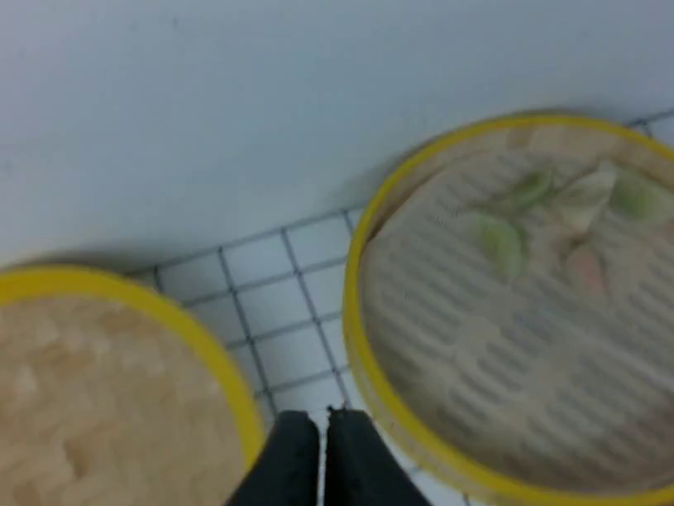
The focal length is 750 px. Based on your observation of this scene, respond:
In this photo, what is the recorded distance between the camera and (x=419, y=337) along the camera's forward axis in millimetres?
457

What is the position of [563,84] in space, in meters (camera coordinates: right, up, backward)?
(0.136, 0.101, -0.462)

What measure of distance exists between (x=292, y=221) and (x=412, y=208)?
0.296 ft

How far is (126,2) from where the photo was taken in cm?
27.7

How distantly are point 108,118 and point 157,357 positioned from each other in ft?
0.501

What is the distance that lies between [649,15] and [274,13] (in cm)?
22.6

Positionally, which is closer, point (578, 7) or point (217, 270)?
point (578, 7)

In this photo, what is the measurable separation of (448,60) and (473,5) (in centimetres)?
4.1

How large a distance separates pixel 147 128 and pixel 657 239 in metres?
0.331

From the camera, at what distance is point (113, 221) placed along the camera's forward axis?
0.431 metres

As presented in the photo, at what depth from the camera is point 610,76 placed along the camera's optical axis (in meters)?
0.474

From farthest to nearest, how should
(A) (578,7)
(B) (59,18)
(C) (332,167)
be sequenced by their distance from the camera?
(C) (332,167) > (A) (578,7) > (B) (59,18)

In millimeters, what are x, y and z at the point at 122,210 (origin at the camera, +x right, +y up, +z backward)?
(-122, 24, -422)

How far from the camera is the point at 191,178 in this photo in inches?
16.31

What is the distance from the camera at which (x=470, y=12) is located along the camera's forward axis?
0.359 metres

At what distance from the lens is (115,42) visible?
29.4 cm

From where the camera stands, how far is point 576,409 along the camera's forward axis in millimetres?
448

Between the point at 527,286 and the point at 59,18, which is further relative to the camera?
the point at 527,286

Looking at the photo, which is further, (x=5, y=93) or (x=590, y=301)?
(x=590, y=301)

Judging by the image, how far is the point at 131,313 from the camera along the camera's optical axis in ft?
1.419

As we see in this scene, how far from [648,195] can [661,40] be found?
0.096 m

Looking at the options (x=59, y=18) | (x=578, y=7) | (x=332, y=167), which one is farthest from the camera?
(x=332, y=167)

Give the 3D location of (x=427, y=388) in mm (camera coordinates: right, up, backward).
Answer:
(54, -81, -446)
